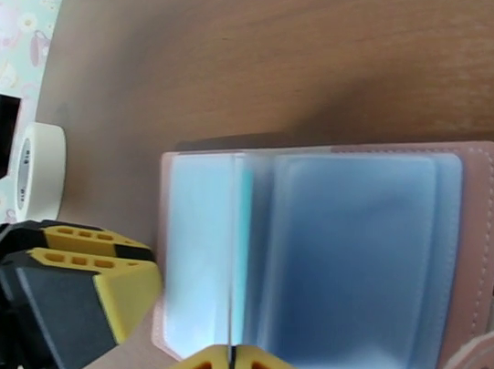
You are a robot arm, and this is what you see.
### Scanning this image left to right, as in English, would you reach the white roll before or after the centre?
before

### For a grab at the centre of this view, which way should the robot correct to get the white roll, right or left?
left

